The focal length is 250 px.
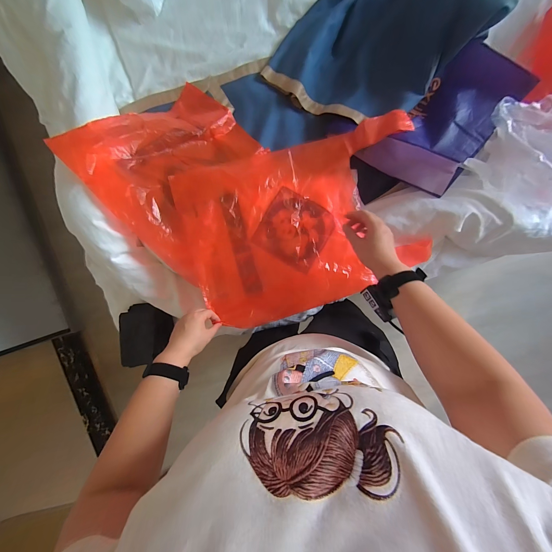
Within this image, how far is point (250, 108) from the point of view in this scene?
0.664m

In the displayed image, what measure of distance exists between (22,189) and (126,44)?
1.264m

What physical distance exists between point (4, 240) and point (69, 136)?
45.49 inches

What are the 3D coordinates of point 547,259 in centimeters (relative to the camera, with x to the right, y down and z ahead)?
(135.3, -8.5, 122.7)

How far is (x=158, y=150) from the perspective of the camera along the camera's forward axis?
0.605m

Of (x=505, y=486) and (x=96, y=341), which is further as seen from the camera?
(x=96, y=341)

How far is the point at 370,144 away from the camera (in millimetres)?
545

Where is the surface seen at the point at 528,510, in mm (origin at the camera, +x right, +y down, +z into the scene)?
(142, 132, 138)

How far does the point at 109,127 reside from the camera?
0.558m

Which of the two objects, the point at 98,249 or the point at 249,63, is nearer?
the point at 98,249

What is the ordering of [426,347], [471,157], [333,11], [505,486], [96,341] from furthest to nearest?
1. [96,341]
2. [333,11]
3. [471,157]
4. [426,347]
5. [505,486]

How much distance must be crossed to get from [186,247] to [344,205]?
0.368m

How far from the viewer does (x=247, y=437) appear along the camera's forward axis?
179mm

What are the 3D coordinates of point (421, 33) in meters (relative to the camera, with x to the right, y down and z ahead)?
(0.332, -0.553, 0.561)

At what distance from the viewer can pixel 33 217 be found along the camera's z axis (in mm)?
1398

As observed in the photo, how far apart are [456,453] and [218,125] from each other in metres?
0.750

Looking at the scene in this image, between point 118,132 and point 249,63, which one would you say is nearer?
point 118,132

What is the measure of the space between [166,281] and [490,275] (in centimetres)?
175.0

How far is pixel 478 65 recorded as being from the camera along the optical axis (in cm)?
55.5

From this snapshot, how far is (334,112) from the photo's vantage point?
63.5 cm

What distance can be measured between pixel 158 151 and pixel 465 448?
73.7 centimetres

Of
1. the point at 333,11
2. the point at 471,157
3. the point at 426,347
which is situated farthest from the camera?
the point at 333,11

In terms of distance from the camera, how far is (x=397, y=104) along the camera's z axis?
23.11 inches
